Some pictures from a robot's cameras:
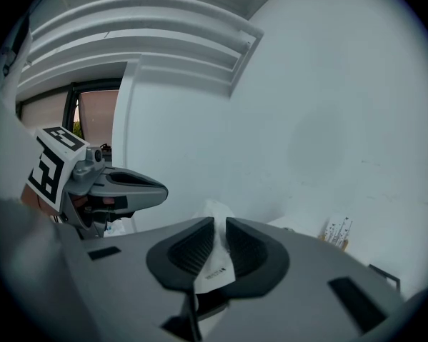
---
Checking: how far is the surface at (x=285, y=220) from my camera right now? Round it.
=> 41cm.
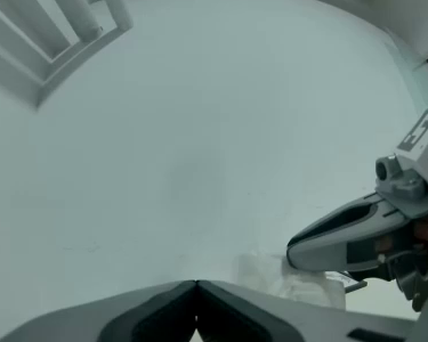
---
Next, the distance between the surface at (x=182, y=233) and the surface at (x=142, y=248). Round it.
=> The distance is about 15cm.
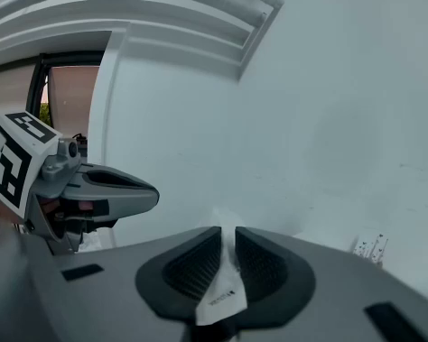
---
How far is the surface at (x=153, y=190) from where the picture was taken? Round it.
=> Approximately 15cm.
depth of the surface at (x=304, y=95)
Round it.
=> It's roughly 41cm from the lens.
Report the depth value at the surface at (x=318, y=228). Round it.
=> It's 37cm away.
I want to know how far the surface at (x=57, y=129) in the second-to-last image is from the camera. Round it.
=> Approximately 58cm.
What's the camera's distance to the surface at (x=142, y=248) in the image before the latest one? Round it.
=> I'd say 51cm.
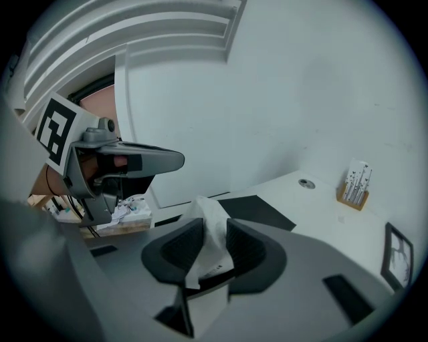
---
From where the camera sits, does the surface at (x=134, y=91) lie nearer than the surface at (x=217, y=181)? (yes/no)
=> yes
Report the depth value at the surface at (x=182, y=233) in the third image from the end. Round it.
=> I'd estimate 54cm.
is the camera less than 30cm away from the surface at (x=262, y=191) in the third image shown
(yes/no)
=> no
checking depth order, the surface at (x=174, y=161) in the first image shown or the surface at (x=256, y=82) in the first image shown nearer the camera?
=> Looks like the surface at (x=256, y=82) in the first image shown.
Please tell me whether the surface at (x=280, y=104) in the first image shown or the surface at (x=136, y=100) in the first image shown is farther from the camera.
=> It's the surface at (x=136, y=100) in the first image shown.
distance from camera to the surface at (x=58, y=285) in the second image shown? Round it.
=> The camera is 43cm from the surface at (x=58, y=285) in the second image shown.
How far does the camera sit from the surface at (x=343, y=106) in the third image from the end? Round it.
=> Maybe 72cm.
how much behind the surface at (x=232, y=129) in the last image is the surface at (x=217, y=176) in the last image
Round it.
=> It's 18cm farther away.
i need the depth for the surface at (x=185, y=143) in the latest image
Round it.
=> Its depth is about 86cm.
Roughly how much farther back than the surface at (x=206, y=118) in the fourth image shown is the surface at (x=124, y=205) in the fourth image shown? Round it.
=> About 15cm further away.
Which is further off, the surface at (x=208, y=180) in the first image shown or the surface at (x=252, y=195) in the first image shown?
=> That's the surface at (x=208, y=180) in the first image shown.
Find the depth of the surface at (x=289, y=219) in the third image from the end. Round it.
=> The surface at (x=289, y=219) in the third image from the end sits about 58cm away.
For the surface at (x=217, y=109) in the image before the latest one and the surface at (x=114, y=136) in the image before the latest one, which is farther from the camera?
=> My answer is the surface at (x=217, y=109) in the image before the latest one.
